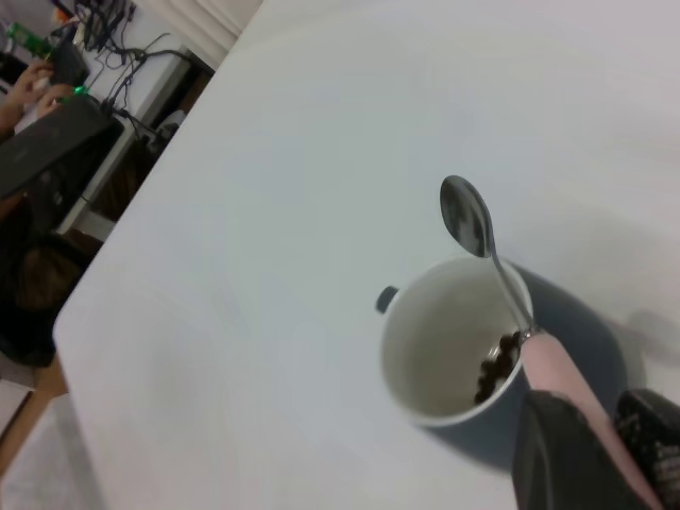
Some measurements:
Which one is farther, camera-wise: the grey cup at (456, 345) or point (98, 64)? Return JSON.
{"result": "point (98, 64)"}
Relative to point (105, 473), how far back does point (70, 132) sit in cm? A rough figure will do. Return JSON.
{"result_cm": 63}
